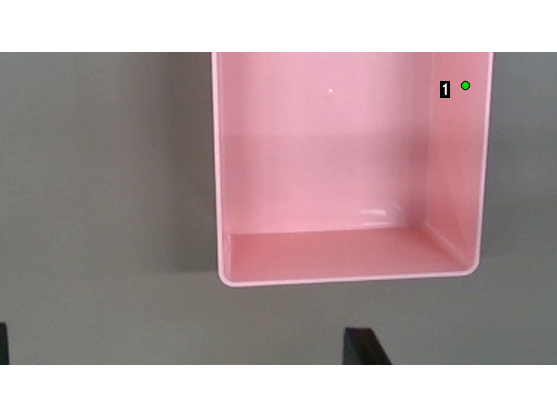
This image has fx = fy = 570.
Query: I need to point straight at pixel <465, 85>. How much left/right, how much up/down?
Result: 24 centimetres to the right / 6 centimetres up
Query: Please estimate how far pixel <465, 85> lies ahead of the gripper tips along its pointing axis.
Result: 37 centimetres
